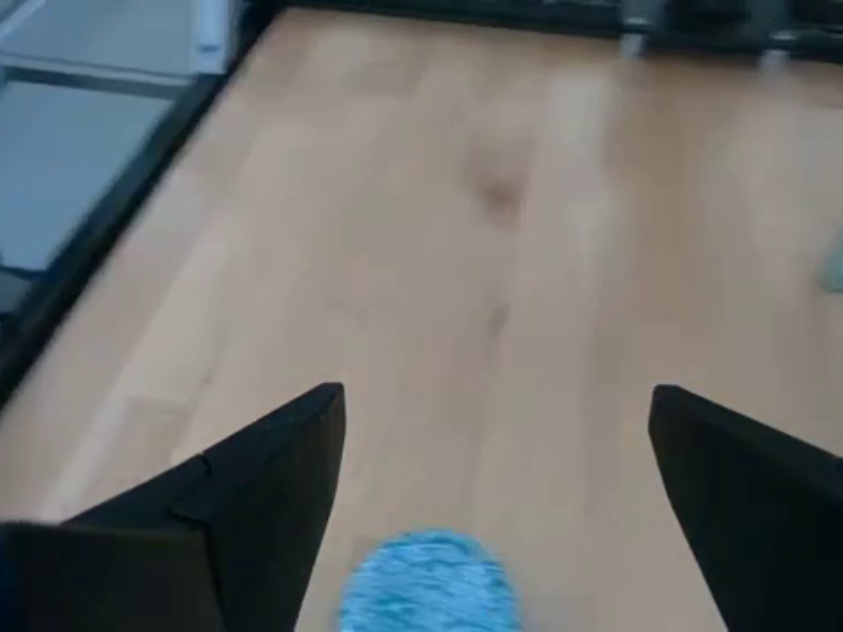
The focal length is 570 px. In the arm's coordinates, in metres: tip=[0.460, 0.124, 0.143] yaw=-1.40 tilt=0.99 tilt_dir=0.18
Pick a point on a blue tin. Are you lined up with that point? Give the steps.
Blue tin: pixel (425, 590)
Where the gripper would land if lowered straight down: (485, 556)
Error right in the picture: about -0.021 m
Error up in the picture: about -0.012 m
Picture right, in the arm's axes = (cos(yaw), sin(yaw)) = (cos(-1.40), sin(-1.40)) = (0.170, -0.985)
Picture up, in the arm's axes = (-sin(yaw), cos(yaw)) = (0.985, 0.170)
Move = error right * picture right + error up * picture up = -0.021 * (0.170, -0.985) + (-0.012) * (0.985, 0.170) = (-0.015, 0.019) m
Goal = tip + move = (0.460, 0.124) + (-0.015, 0.019) = (0.445, 0.143) m
Distance to move = sqrt((-0.015)^2 + 0.019^2) = 0.024 m
Lined up (within 0.02 m)? 0.024 >= 0.02, so no
